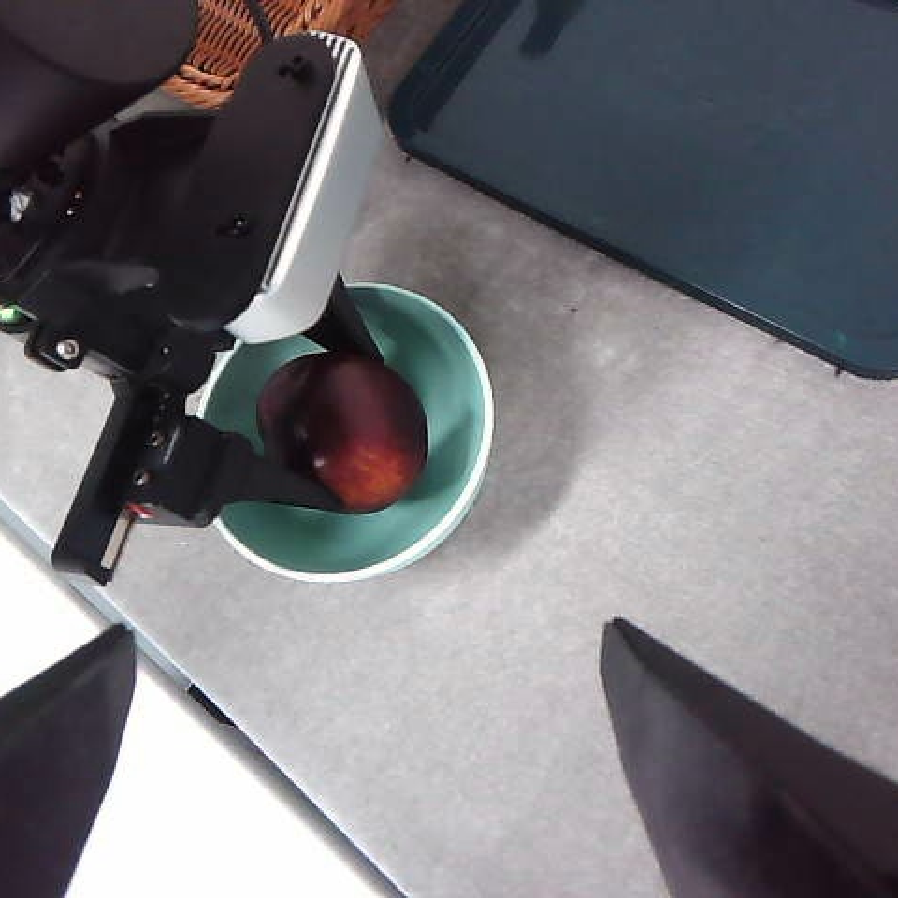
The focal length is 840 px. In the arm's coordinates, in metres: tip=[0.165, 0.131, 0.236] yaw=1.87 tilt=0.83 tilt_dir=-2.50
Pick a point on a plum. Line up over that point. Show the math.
Plum: pixel (350, 427)
Going straight down, the gripper lands at: (564, 741)
Gap right in the picture ≈ -0.051 m
Gap up in the picture ≈ 0.095 m
Picture right, in the arm's axes = (cos(yaw), sin(yaw)) = (cos(1.87), sin(1.87)) = (-0.295, 0.956)
Picture up, in the arm's axes = (-sin(yaw), cos(yaw)) = (-0.956, -0.295)
Move = gap right × picture right + gap up × picture up = -0.051 × (-0.295, 0.956) + 0.095 × (-0.956, -0.295) = (-0.076, -0.077) m
New position = tip + move = (0.165, 0.131) + (-0.076, -0.077) = (0.089, 0.054) m
Distance to move = √((-0.076)² + (-0.077)²) = 0.108 m
Lined up already (within 0.02 m)? 0.108 ≥ 0.02, so no
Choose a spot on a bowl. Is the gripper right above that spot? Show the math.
Bowl: pixel (463, 477)
Going straight down, the gripper lands at: (564, 741)
Gap right in the picture ≈ -0.026 m
Gap up in the picture ≈ 0.094 m
Picture right, in the arm's axes = (cos(yaw), sin(yaw)) = (cos(1.87), sin(1.87)) = (-0.295, 0.956)
Picture up, in the arm's axes = (-sin(yaw), cos(yaw)) = (-0.956, -0.295)
Move = gap right × picture right + gap up × picture up = -0.026 × (-0.295, 0.956) + 0.094 × (-0.956, -0.295) = (-0.082, -0.053) m
New position = tip + move = (0.165, 0.131) + (-0.082, -0.053) = (0.083, 0.078) m
Distance to move = √((-0.082)² + (-0.053)²) = 0.098 m
Lined up (within 0.02 m)? 0.098 ≥ 0.02, so no
